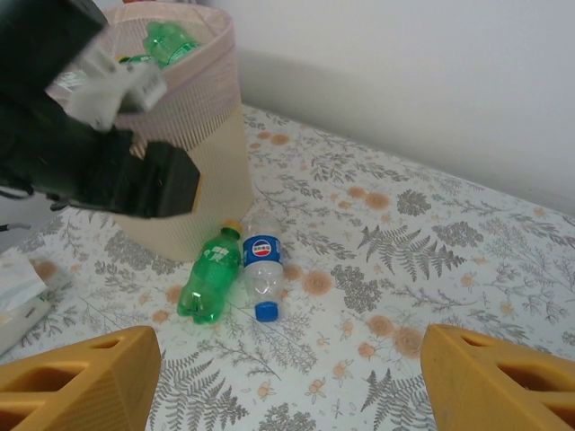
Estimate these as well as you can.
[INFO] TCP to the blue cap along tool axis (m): 0.29
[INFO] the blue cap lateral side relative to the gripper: left
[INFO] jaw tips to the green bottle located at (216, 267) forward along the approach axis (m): 0.34
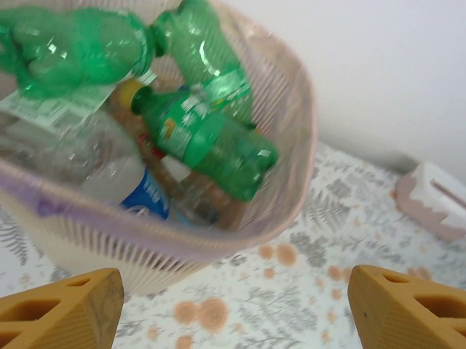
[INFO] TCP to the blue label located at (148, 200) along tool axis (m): 0.11
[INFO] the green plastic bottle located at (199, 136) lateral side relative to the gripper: left
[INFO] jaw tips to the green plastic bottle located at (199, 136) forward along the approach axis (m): 0.17
